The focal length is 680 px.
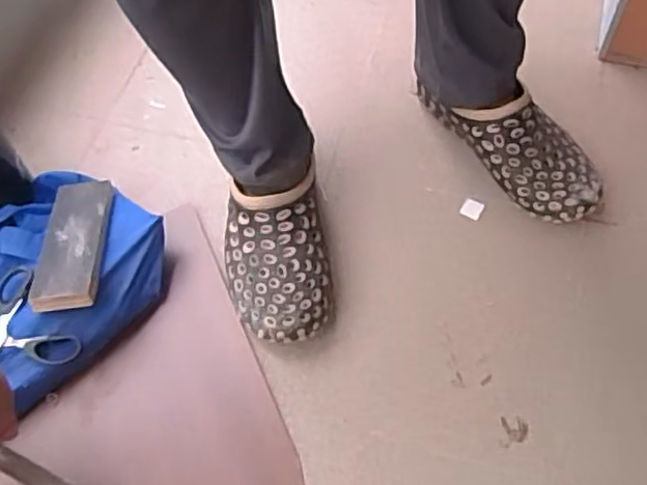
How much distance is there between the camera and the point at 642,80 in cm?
89.4

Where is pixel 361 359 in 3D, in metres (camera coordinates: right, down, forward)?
(0.039, 0.120, 0.706)

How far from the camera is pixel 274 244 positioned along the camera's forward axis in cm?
71.4

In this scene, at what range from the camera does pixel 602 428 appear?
658mm

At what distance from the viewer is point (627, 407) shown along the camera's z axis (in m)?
0.665

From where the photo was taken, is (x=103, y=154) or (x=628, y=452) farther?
(x=103, y=154)

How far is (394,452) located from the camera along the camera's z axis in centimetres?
65.8

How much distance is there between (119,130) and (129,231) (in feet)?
0.676

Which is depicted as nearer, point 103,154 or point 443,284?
point 443,284

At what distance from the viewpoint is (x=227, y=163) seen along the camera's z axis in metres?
0.732

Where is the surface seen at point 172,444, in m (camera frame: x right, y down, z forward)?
(-0.145, 0.194, 0.658)

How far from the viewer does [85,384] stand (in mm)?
705

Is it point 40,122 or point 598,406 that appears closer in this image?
point 598,406

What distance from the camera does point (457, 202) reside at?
2.632 ft

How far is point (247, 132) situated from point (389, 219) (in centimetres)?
21.3

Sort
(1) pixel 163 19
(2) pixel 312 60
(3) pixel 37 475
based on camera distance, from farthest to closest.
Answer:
(2) pixel 312 60 > (3) pixel 37 475 > (1) pixel 163 19

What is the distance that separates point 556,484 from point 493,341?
14.8 centimetres

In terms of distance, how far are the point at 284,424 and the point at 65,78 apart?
57.0 cm

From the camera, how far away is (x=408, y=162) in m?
0.841

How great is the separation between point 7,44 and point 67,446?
1.727 ft

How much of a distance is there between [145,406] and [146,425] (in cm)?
2.0

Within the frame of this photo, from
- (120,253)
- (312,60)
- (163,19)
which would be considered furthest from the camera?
(312,60)

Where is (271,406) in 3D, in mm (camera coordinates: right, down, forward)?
(-52, 164, 681)
